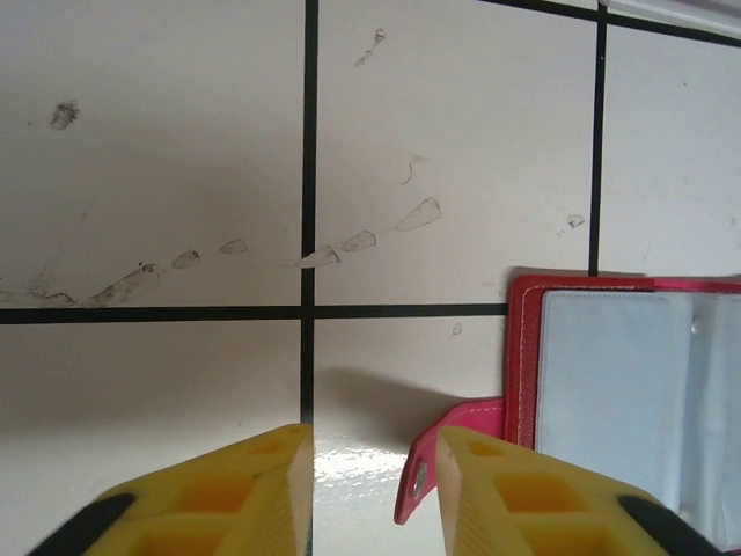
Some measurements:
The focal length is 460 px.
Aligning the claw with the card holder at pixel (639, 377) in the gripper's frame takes 3.6 inches to the right and 1.1 inches down.
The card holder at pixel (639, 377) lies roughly 4.4 inches from the fingertips.
